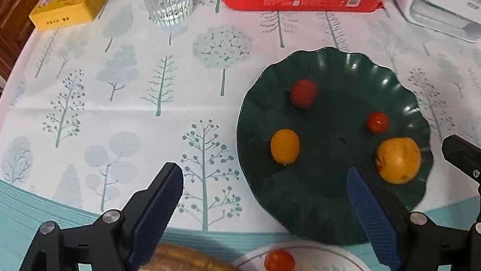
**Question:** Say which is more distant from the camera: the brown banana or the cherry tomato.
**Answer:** the cherry tomato

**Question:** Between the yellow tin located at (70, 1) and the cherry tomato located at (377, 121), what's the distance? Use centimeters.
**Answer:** about 54.7 cm

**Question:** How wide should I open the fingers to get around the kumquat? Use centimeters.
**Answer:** about 3.1 cm

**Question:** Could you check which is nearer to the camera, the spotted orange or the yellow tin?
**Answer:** the spotted orange

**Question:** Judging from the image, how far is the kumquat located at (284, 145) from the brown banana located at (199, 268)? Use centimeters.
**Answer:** about 14.8 cm

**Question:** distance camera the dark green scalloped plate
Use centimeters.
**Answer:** about 24.1 cm

